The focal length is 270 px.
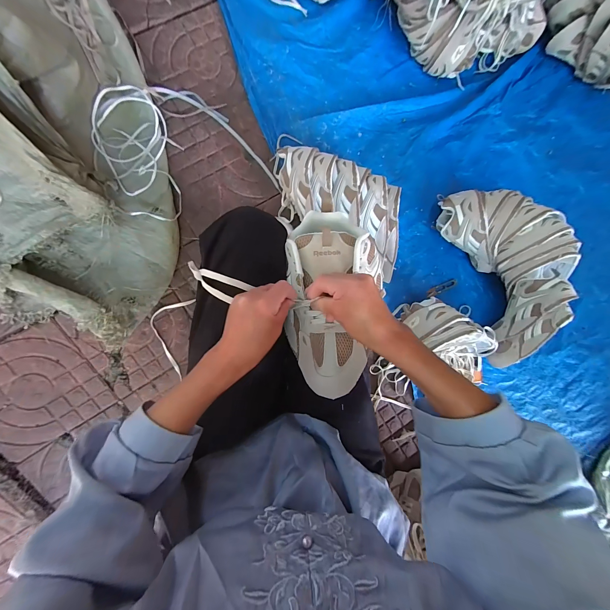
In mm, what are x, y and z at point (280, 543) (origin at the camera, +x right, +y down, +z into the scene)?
(-21, 208, 233)

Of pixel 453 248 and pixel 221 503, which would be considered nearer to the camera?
pixel 221 503

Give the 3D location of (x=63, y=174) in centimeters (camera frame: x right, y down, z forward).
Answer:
(-46.6, -25.1, 51.6)

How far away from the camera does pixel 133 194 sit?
25.61 inches

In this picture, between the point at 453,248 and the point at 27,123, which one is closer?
the point at 27,123

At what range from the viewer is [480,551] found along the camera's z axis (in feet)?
0.776

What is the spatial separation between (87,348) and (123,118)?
563 mm

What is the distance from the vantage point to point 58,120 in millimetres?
570

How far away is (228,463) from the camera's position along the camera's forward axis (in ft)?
1.105

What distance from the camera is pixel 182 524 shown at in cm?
30.4

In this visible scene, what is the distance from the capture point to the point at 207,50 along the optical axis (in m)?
0.699

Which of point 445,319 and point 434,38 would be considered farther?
point 434,38

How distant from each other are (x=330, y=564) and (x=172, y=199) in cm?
74.4

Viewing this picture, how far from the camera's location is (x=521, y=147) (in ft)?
2.714

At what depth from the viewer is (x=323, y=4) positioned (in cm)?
73.6

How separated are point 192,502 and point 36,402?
57.8 centimetres

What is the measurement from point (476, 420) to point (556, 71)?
1196mm

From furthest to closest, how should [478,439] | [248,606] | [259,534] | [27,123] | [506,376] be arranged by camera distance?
[506,376] > [27,123] > [478,439] > [259,534] > [248,606]

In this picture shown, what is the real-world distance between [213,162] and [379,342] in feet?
2.199

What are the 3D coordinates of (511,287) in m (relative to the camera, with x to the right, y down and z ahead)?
(0.555, -0.048, 0.720)

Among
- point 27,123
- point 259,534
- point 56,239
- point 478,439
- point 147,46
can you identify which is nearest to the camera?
point 259,534

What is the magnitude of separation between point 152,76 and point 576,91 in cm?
127.0

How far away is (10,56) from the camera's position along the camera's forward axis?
45.6 centimetres
